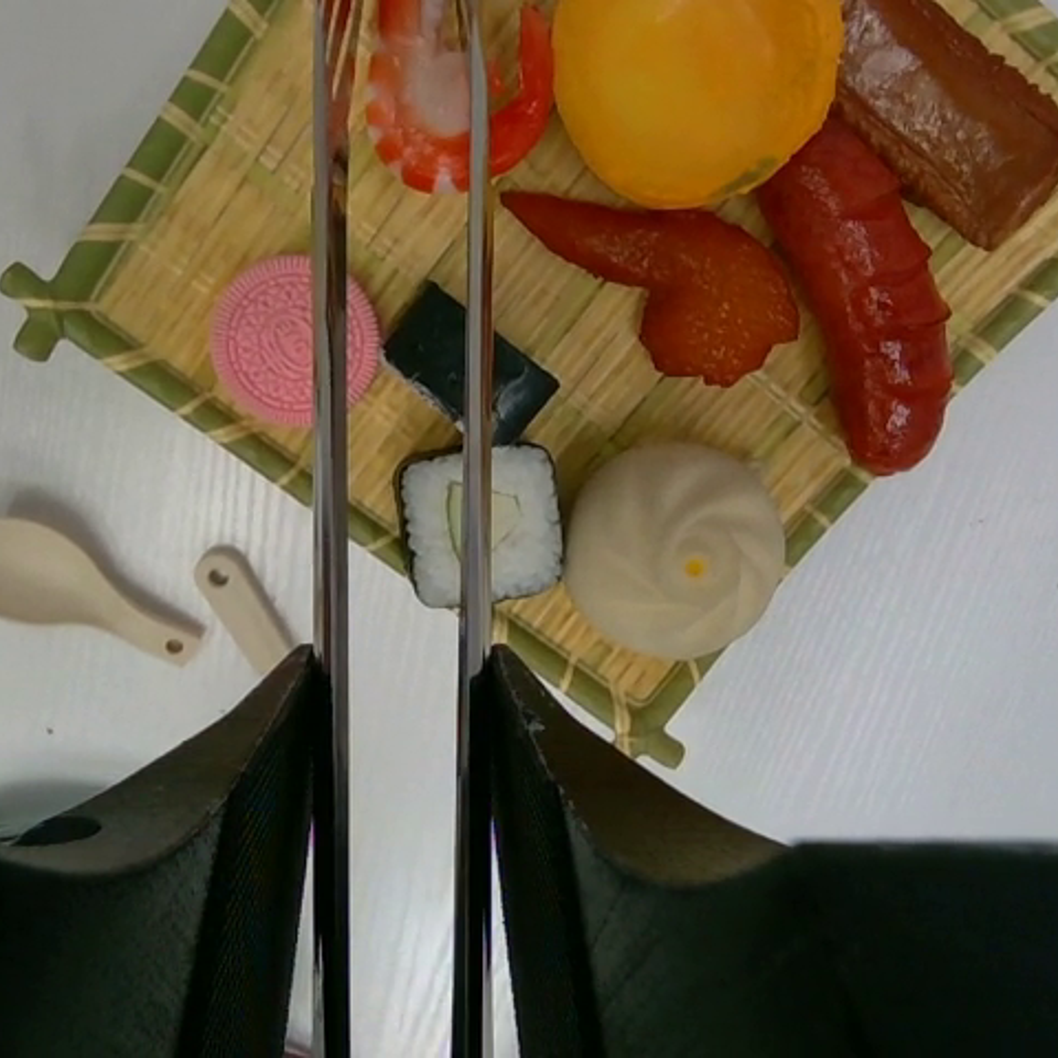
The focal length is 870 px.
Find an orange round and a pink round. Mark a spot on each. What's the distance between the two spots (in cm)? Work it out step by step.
Orange round: at (688, 98), depth: about 19.4 cm
Pink round: at (261, 331), depth: about 22.6 cm
Difference in the image plane: about 11.2 cm
Depth difference = 22.6 - 19.4 = 3.2 cm
Total distance = sqrt(difference in the image plane^2 + depth difference^2) = sqrt(11.2^2 + 3.2^2) = 11.6 cm
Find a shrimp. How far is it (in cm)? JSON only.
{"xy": [417, 98], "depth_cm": 20.4}
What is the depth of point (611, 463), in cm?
23.0
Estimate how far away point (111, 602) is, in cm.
26.0
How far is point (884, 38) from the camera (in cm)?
19.9
